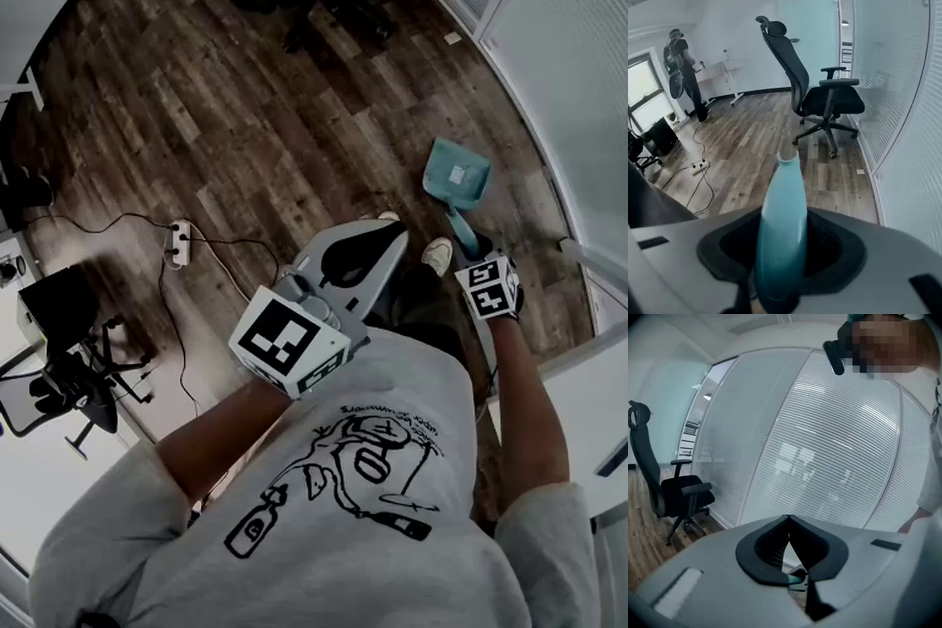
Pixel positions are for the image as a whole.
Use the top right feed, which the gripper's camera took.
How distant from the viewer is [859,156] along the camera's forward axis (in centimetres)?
100.6

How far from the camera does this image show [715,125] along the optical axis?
1843 mm

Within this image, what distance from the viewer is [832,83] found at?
61.2 cm

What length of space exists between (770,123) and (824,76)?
64.99 inches

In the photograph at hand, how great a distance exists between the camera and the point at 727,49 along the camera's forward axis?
1.89 m

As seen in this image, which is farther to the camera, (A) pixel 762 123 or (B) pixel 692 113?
(B) pixel 692 113

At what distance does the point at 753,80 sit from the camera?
2444 mm

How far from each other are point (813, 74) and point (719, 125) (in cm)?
209.0

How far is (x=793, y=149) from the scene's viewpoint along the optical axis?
1194 millimetres

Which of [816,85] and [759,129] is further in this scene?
[816,85]

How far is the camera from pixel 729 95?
112.16 inches

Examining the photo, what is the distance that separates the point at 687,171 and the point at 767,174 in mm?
1019

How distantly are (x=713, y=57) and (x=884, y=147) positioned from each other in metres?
3.63

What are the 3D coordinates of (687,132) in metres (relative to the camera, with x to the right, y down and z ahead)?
(-1.911, -0.448, 1.873)

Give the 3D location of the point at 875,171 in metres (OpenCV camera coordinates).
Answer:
(0.686, 0.115, 0.757)

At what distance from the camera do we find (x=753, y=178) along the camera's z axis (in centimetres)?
101.8

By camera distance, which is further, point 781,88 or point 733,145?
point 781,88
